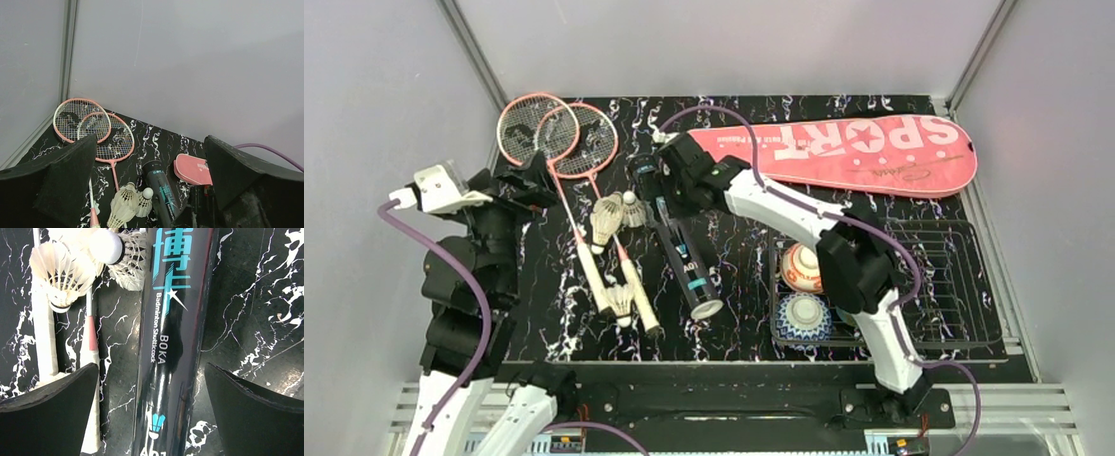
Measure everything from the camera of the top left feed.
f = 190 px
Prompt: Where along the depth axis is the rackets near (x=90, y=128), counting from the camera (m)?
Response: 0.673

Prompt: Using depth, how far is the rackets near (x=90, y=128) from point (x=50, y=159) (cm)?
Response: 60.6

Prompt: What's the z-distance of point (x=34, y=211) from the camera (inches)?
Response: 2.8

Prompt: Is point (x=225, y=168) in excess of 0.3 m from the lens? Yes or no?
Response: no

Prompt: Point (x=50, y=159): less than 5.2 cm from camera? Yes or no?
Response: no

